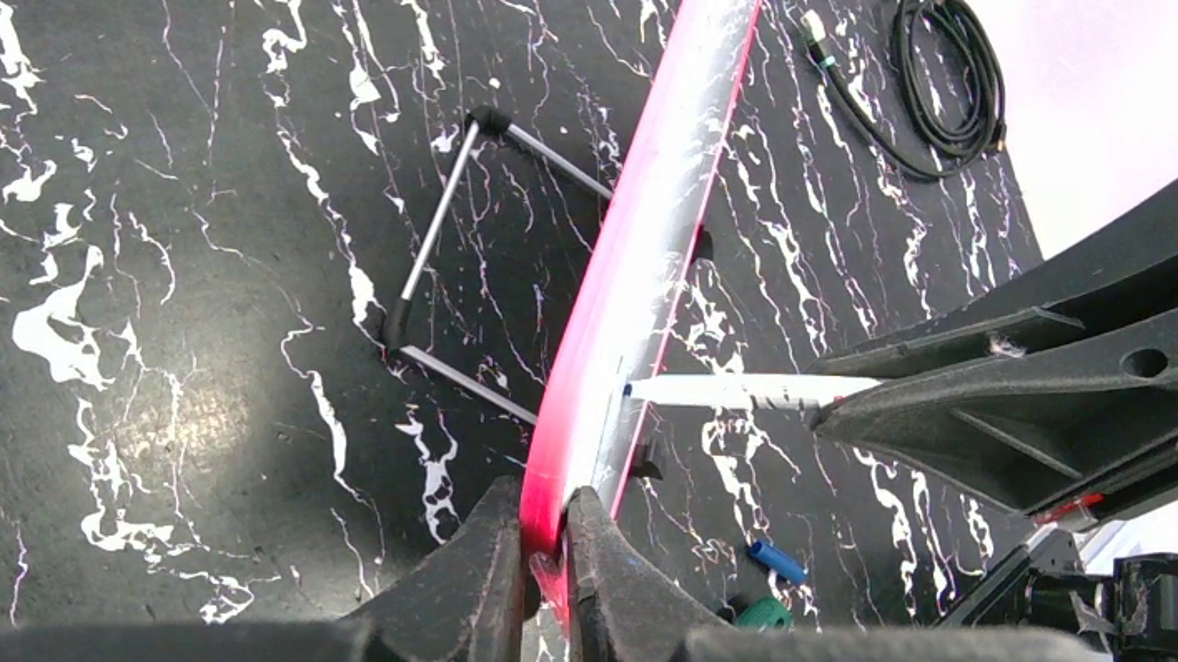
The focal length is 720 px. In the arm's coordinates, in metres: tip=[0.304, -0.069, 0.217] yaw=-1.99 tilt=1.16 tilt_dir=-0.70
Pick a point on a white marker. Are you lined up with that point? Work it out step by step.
White marker: pixel (741, 391)
Spot straight below the gripper: (304, 523)
Error right in the image ≈ 0.072 m
Error up in the image ≈ 0.032 m
Image right, in the arm's axes = (cos(yaw), sin(yaw)) = (cos(-1.99), sin(-1.99)) = (-0.407, -0.913)
Image up, in the arm's axes = (-sin(yaw), cos(yaw)) = (0.913, -0.407)
Move = error right * image right + error up * image up = 0.072 * (-0.407, -0.913) + 0.032 * (0.913, -0.407) = (0.000, -0.079) m
New position = tip + move = (0.304, -0.069) + (0.000, -0.079) = (0.304, -0.148) m
Distance to move = sqrt(0.000^2 + (-0.079)^2) = 0.079 m
Lined up (within 0.02 m)? 0.079 >= 0.02, so no
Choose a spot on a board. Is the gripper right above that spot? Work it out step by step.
Board: pixel (623, 308)
Spot straight below the gripper: (304, 523)
Error right in the image ≈ -0.009 m (as if seen from straight overhead; perspective puts the point's pixel right of the landing spot)
Error up in the image ≈ 0.027 m
Image right, in the arm's axes = (cos(yaw), sin(yaw)) = (cos(-1.99), sin(-1.99)) = (-0.407, -0.913)
Image up, in the arm's axes = (-sin(yaw), cos(yaw)) = (0.913, -0.407)
Move = error right * image right + error up * image up = -0.009 * (-0.407, -0.913) + 0.027 * (0.913, -0.407) = (0.028, -0.003) m
New position = tip + move = (0.304, -0.069) + (0.028, -0.003) = (0.332, -0.072) m
Distance to move = sqrt(0.028^2 + (-0.003)^2) = 0.028 m
Lined up (within 0.02 m)? 0.028 >= 0.02, so no
